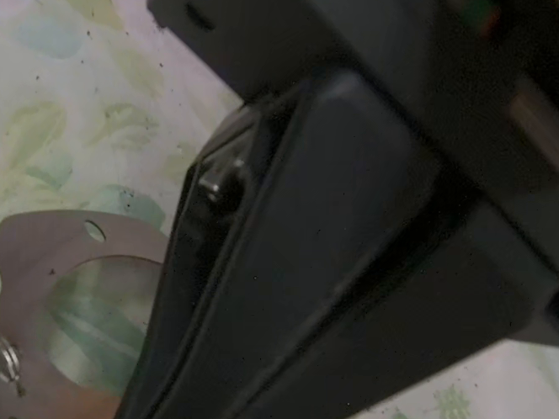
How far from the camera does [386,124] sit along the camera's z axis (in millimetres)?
81

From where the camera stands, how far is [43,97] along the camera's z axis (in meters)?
0.223

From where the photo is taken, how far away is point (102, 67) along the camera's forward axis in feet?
0.828

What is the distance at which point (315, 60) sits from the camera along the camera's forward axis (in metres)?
0.087

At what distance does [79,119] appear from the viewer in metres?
0.231

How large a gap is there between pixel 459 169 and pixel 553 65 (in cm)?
2.0

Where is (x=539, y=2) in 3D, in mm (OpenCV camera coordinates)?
(32, -24, 90)

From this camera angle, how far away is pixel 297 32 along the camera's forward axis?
0.084 meters

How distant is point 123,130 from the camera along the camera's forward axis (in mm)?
246

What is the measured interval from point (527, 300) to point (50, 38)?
215mm

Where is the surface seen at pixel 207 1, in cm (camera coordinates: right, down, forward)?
(-1.2, -2.8, 9.1)

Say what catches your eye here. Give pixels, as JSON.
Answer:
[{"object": "keyring", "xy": [10, 365]}]

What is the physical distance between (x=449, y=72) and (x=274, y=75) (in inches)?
1.04

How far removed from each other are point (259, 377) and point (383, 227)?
26 millimetres

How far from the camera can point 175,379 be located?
0.083m
